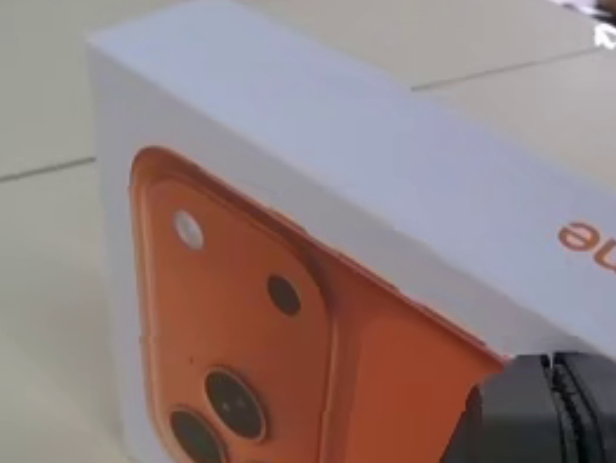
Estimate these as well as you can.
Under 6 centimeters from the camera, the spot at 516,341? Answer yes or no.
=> no
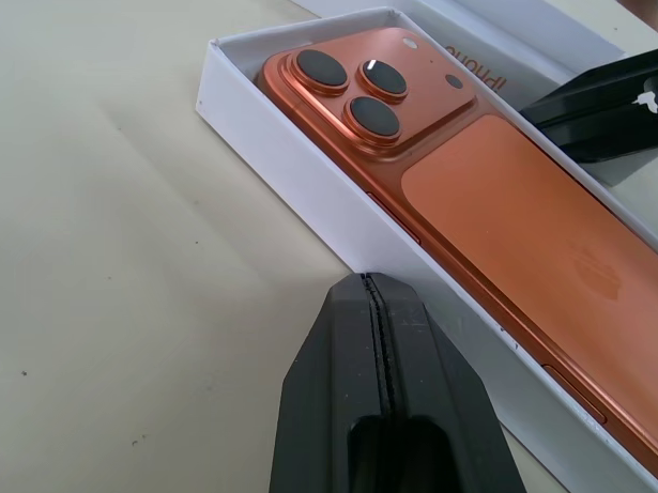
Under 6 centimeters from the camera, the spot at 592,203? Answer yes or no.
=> no
